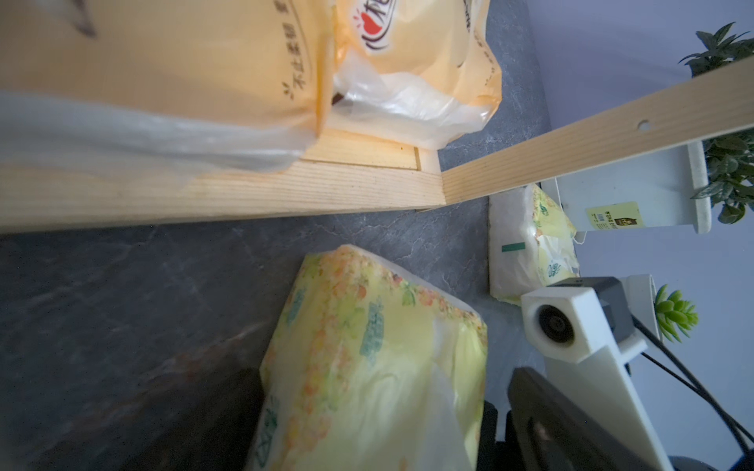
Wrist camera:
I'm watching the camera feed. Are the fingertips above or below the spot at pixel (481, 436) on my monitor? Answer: above
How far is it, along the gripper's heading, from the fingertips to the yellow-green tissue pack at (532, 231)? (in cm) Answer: ~13.0 cm
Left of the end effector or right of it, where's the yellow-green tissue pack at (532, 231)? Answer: right
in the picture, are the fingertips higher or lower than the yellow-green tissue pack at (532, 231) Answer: lower
